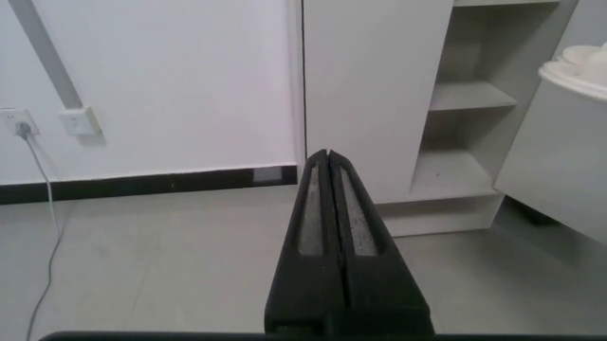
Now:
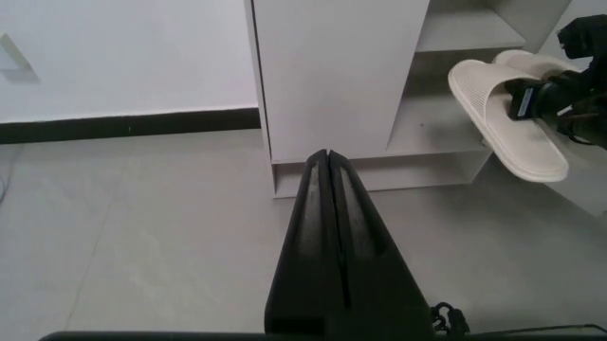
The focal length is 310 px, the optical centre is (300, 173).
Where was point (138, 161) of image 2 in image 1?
[181, 213]
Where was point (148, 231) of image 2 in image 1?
[191, 276]
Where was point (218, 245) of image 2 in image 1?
[258, 288]
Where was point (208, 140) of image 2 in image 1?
[244, 194]
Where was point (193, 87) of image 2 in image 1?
[234, 148]
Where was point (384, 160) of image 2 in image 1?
[407, 207]
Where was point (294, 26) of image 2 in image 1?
[336, 92]
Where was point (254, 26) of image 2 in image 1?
[306, 93]
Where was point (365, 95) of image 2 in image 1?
[391, 146]
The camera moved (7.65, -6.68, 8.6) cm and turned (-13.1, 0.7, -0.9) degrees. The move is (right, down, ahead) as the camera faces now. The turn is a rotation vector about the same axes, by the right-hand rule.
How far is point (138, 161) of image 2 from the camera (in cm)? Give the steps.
Same point in image 1: (181, 213)
Lens distortion: small
With the camera's turn undone = (181, 213) rotated by (13.1, -0.7, 0.9) degrees = (177, 140)
Shift in x = 177 − 138 = 39 px
Pixels from centre = 177 − 300 = -123 px
Depth = (focal length × move right − pixels from centre × move ahead) ÷ shift = (310 × 7.65 − (-123) × 8.6) ÷ 39 = (2371.5 − (-1057.8)) ÷ 39 = 3429.3 ÷ 39 = 87.9 cm
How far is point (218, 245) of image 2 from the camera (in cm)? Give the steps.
Same point in image 1: (258, 288)
Lens distortion: small
With the camera's turn undone = (258, 288) rotated by (13.1, -0.7, 0.9) degrees = (255, 212)
Shift in x = 255 − 218 = 37 px
Pixels from centre = 255 − 300 = -45 px
Depth = (focal length × move right − pixels from centre × move ahead) ÷ shift = (310 × 7.65 − (-45) × 8.6) ÷ 37 = (2371.5 − (-387)) ÷ 37 = 2758.5 ÷ 37 = 74.6 cm
